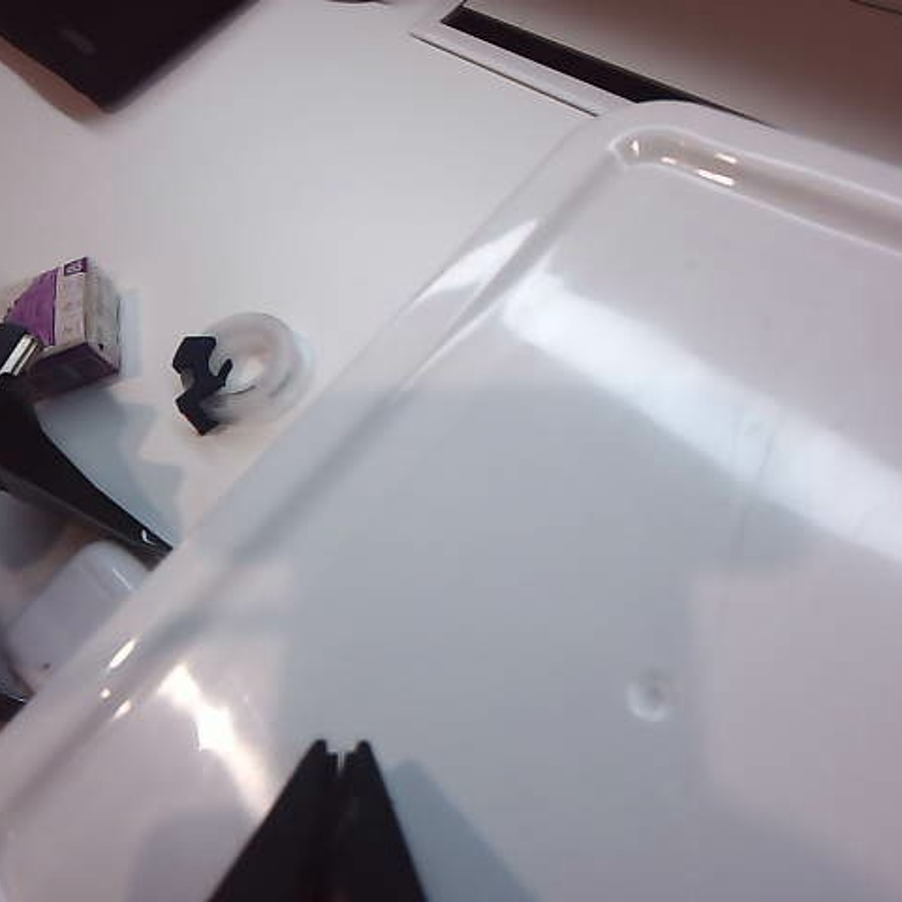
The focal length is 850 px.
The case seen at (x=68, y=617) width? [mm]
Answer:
25mm
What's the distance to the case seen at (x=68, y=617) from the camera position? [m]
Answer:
0.307m
